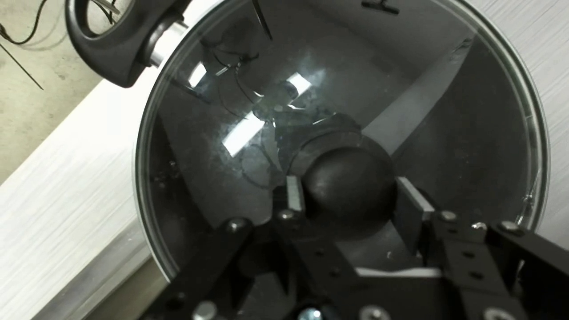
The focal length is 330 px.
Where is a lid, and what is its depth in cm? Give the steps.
Pixel: (384, 87)
Endpoints: (138, 141), (544, 126)
Apparent span = √((544 − 138)² + (141 − 126)²) = 406 px
Physical span ≈ 23.1 cm
Depth = focal length × physical span ÷ apparent span = 330 × 23.1 ÷ 406 = 18.8 cm
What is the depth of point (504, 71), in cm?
17.3
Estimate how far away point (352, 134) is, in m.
0.16
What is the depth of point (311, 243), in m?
0.10
